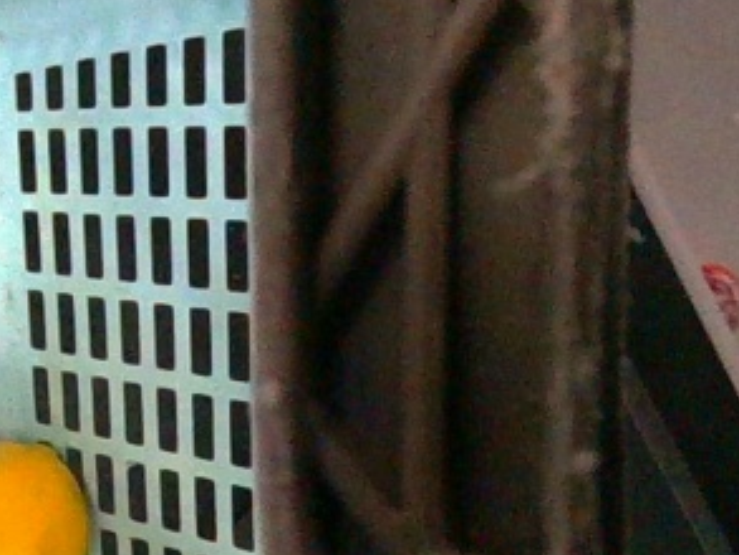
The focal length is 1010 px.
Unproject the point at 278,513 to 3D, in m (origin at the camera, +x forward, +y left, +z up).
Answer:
(0.071, 0.007, -0.017)

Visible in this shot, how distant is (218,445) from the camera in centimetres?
29.3

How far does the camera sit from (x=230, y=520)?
29.2 cm

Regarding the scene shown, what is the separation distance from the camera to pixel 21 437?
1.132ft

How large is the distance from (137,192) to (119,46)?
4.3cm

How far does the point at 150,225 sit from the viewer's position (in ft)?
0.982

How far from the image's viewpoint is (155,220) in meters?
0.298

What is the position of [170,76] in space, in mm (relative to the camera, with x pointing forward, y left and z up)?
(286, 56, 56)

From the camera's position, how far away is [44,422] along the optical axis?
1.117 ft

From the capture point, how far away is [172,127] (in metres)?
0.289

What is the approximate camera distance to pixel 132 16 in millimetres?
290

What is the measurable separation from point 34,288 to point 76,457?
0.059 metres

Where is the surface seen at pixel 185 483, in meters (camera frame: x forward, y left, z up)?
(0.303, 0.057, -0.063)

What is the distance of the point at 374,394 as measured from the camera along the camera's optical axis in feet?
0.238
